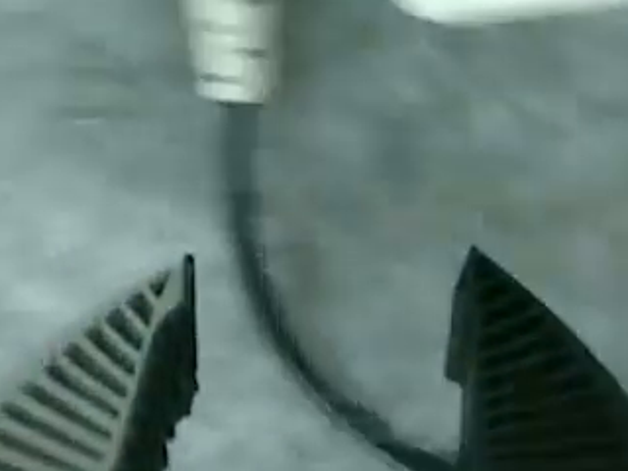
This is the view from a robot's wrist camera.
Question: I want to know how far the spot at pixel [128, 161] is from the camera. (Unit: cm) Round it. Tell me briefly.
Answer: In this image, the depth of the spot at pixel [128, 161] is roughly 14 cm.

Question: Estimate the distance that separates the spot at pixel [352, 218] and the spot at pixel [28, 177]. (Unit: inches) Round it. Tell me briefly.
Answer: The distance from the spot at pixel [352, 218] to the spot at pixel [28, 177] is 2 in.

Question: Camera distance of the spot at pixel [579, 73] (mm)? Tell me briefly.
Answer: Looking through the camera, the spot at pixel [579, 73] is about 127 mm away.

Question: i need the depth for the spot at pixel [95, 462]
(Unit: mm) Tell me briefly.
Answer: Along the camera's viewing axis, the spot at pixel [95, 462] is 89 mm out.

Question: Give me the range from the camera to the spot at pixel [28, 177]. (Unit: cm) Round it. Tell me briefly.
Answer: The spot at pixel [28, 177] lies at roughly 14 cm from the camera.

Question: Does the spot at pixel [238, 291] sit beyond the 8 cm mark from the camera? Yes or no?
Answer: Yes

